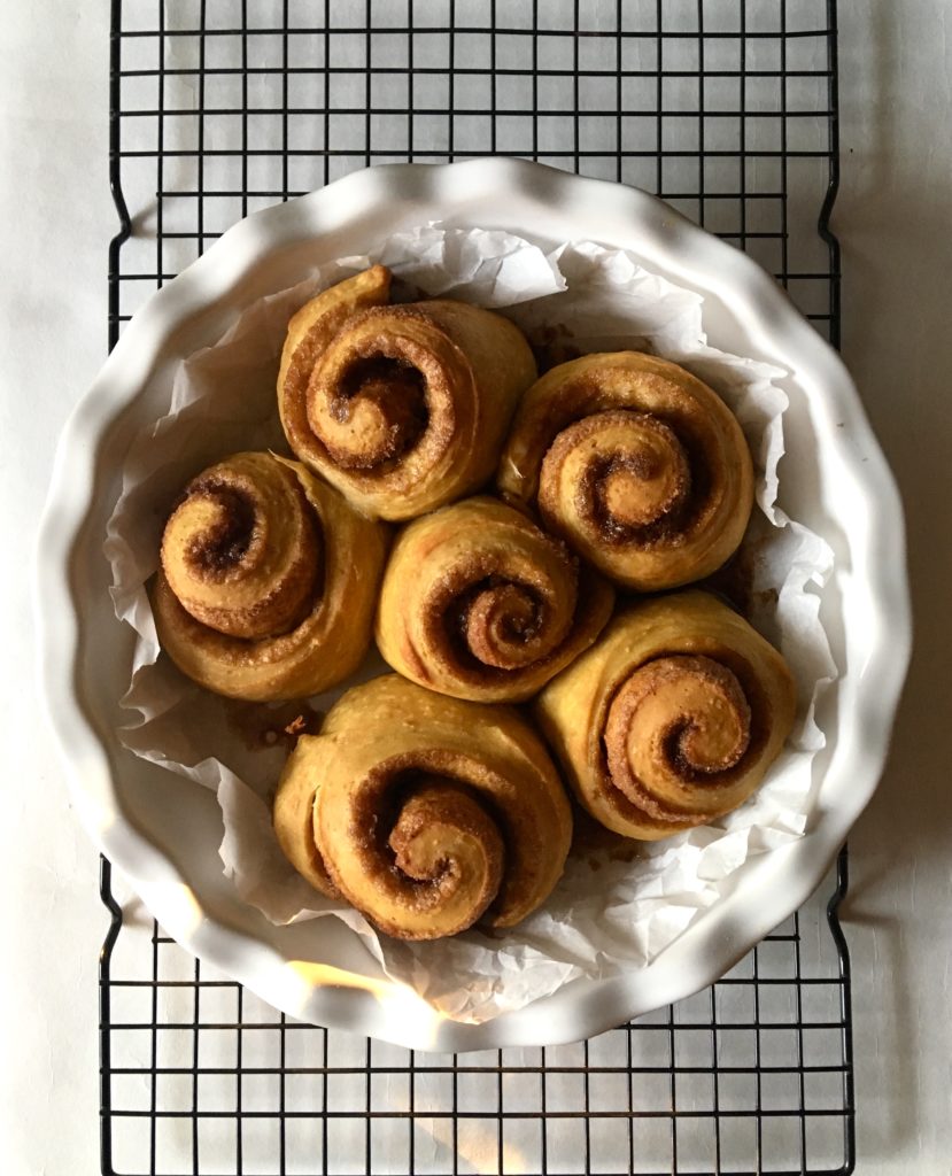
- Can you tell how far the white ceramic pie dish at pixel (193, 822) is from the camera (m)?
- That's 0.568 m.
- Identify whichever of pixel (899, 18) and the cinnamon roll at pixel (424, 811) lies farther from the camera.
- The more distant is pixel (899, 18).
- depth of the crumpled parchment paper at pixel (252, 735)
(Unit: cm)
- The crumpled parchment paper at pixel (252, 735) sits about 58.6 cm away.
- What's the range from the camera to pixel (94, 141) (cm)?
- It's about 63.1 cm away.
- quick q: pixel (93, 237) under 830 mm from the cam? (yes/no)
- Yes.
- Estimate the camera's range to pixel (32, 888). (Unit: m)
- Roughly 0.638 m.
